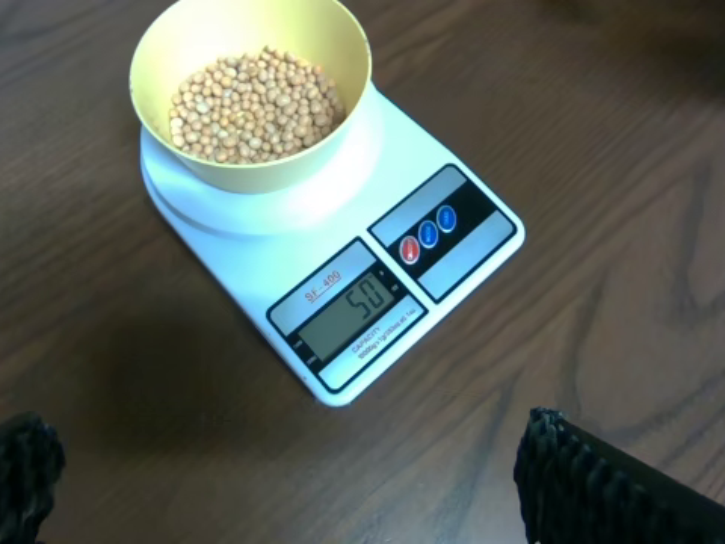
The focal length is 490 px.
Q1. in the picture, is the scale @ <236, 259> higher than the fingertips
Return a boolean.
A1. True.

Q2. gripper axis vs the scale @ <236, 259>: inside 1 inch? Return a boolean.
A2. False

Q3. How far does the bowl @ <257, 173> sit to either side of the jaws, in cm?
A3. About 1.6 centimeters to the left.

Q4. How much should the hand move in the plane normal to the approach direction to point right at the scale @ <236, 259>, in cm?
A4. Move 3.0 centimeters to the left and 3.8 centimeters down.

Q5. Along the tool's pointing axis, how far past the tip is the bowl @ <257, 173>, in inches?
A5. Around 6.2 inches forward.

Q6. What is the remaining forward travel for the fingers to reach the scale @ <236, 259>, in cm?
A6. Approx. 17.0 centimeters.

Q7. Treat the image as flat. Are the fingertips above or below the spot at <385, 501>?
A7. The fingertips appear above the spot at <385, 501> in the image.

